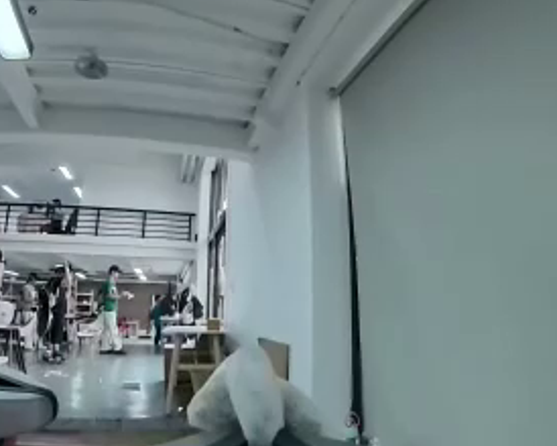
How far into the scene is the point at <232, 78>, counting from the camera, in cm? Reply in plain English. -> The point at <232, 78> appears at a camera distance of 228 centimetres.
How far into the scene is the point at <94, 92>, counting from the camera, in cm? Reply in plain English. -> The point at <94, 92> appears at a camera distance of 225 centimetres.
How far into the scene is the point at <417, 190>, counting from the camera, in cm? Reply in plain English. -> The point at <417, 190> appears at a camera distance of 128 centimetres.
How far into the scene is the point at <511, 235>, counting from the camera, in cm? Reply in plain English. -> The point at <511, 235> appears at a camera distance of 85 centimetres.
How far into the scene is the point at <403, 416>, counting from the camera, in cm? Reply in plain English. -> The point at <403, 416> appears at a camera distance of 113 centimetres.
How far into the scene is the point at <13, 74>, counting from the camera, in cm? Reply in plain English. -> The point at <13, 74> appears at a camera distance of 166 centimetres.
